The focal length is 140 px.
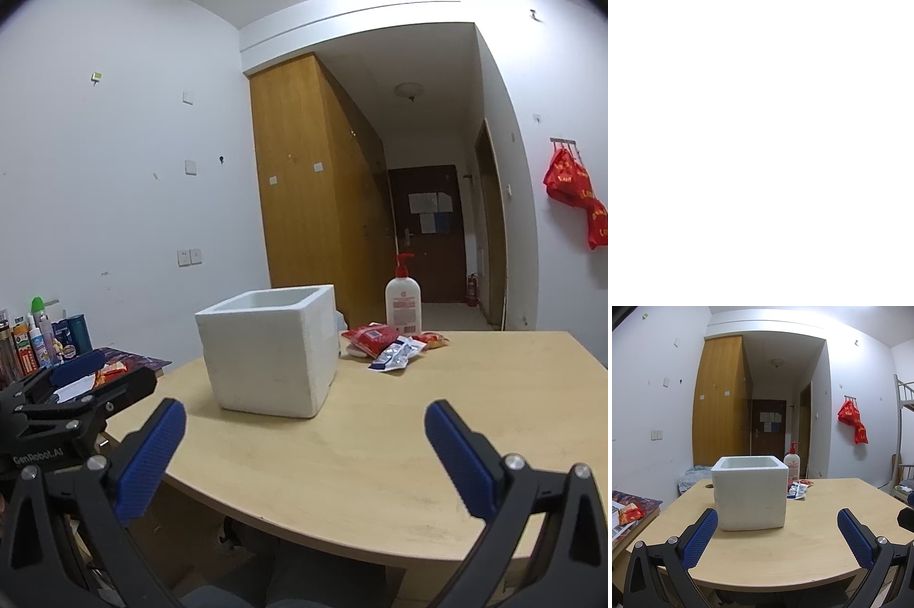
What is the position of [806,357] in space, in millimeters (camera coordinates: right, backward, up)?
(794, -2216, 1968)

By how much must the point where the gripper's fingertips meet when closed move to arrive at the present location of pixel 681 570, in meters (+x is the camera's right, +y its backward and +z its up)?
(-0.053, 0.084, -0.007)

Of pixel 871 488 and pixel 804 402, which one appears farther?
pixel 804 402

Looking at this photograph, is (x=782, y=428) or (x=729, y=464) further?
(x=782, y=428)

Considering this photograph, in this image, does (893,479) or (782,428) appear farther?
(782,428)

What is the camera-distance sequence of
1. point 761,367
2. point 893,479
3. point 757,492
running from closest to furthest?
1. point 757,492
2. point 893,479
3. point 761,367

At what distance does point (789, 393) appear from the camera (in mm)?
4112

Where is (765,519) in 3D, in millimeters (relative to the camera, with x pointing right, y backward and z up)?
(5, -327, -151)

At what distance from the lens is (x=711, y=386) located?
1.705m

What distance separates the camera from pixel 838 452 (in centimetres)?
173.0

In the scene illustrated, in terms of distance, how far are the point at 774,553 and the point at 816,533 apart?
12.4 centimetres

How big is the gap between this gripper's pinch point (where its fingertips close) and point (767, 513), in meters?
0.217

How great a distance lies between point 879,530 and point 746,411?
10.557ft

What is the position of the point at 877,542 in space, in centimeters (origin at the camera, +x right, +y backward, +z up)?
(6.5, -5.2, -4.9)

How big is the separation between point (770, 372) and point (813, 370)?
1.339 meters

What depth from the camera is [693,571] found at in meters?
0.179

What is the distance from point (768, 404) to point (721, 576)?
14.496 feet

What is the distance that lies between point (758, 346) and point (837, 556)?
2.810 metres

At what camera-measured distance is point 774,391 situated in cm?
412.0

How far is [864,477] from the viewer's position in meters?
1.776

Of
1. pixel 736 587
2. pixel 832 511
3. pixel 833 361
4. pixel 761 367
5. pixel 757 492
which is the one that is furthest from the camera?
pixel 761 367

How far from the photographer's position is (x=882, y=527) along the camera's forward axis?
263mm

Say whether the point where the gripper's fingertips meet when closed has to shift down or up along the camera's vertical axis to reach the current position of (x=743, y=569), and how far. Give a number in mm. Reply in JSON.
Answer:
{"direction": "down", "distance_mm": 161}

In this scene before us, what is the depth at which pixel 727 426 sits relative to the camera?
179.3cm

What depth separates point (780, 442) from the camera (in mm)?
4359

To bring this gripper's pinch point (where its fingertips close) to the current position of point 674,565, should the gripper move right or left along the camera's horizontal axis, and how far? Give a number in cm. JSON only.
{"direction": "left", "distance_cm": 5.8}

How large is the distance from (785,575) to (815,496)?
386 millimetres
